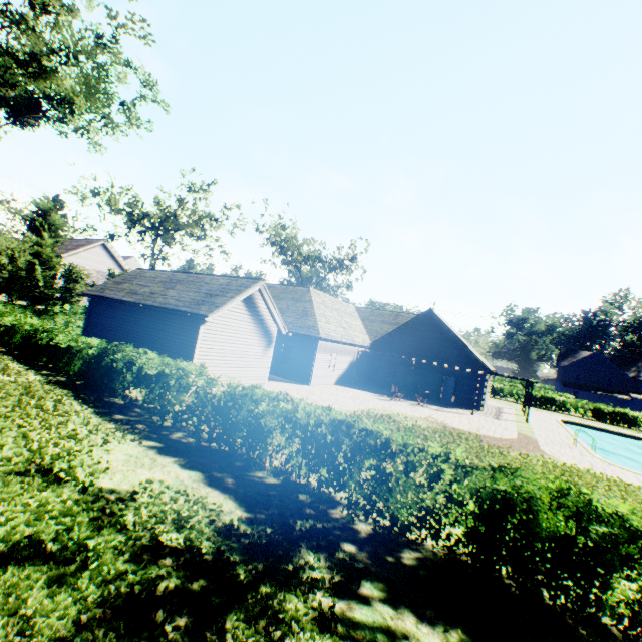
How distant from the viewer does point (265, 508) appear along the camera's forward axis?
6027 millimetres

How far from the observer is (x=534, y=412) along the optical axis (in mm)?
32562

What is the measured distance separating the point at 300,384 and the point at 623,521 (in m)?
18.4

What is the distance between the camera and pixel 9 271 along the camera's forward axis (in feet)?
81.6

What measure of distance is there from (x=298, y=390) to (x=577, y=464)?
14.0m

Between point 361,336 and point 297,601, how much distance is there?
2694 cm

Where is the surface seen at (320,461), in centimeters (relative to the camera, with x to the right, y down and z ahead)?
(-1, 287, 653)

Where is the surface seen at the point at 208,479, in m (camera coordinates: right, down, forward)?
(-2.33, 3.28, 6.62)

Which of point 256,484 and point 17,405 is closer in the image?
point 256,484

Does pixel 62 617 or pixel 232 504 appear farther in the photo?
pixel 232 504

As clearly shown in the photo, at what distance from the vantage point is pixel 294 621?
369 cm

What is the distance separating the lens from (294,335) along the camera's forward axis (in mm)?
23141

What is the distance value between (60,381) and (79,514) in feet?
30.2

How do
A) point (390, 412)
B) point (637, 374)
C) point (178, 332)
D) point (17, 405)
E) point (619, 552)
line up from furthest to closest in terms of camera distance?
point (637, 374)
point (390, 412)
point (178, 332)
point (17, 405)
point (619, 552)

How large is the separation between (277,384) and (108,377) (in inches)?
420

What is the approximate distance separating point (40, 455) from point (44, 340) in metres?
11.0

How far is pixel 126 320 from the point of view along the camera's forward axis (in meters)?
16.9

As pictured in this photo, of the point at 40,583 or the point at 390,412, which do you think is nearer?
the point at 40,583

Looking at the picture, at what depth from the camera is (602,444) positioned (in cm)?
2995

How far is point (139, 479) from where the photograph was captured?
5.95 m

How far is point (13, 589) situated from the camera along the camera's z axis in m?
2.95

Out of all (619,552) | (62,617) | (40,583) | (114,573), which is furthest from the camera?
(619,552)

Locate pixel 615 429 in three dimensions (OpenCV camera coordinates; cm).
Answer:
(2845, 1052, 3102)
